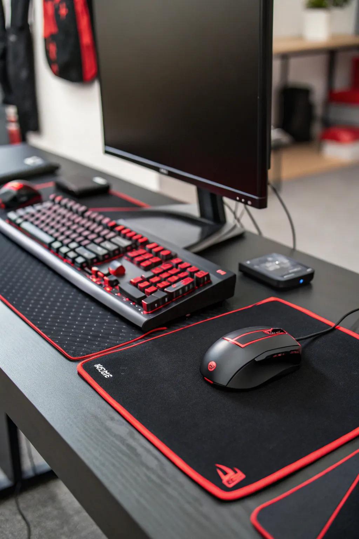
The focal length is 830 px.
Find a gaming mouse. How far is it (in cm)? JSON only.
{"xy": [251, 358], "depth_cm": 96.5}
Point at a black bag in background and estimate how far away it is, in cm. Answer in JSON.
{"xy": [297, 112], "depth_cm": 376.9}
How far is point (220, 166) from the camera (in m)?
1.22
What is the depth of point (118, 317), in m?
1.11
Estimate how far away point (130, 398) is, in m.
0.96
